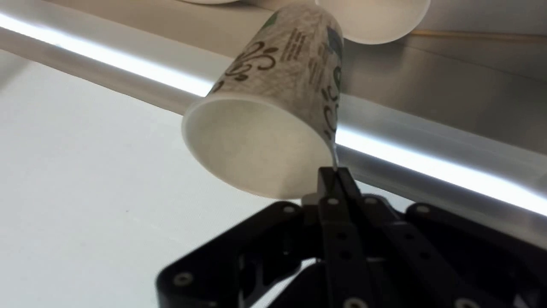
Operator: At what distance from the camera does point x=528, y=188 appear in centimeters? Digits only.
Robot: 34
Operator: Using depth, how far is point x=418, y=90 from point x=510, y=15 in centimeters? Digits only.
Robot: 11
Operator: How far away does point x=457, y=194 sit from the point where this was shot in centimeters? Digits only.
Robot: 37
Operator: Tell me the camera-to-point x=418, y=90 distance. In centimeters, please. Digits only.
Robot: 35
